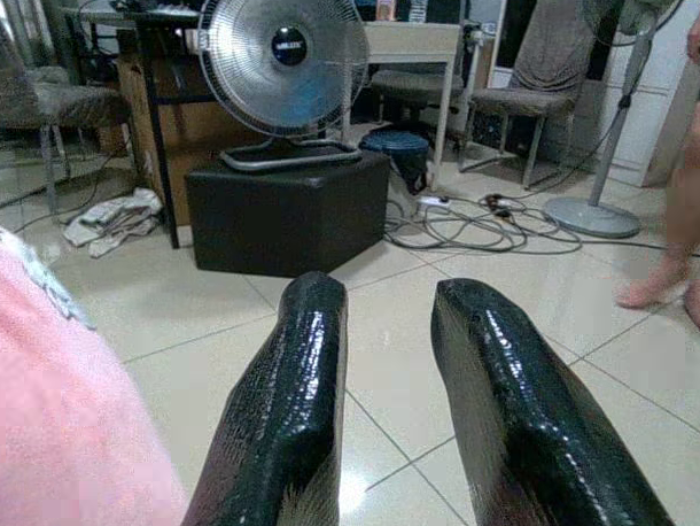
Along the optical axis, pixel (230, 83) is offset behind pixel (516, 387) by 111.2 centimeters.
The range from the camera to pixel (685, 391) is 97.4 centimeters.
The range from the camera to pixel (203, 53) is 114.4 centimeters.
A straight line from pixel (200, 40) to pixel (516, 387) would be 127.2 centimeters long.
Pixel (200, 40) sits 113.5 centimeters from the camera.
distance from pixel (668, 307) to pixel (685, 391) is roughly 33.1 centimeters
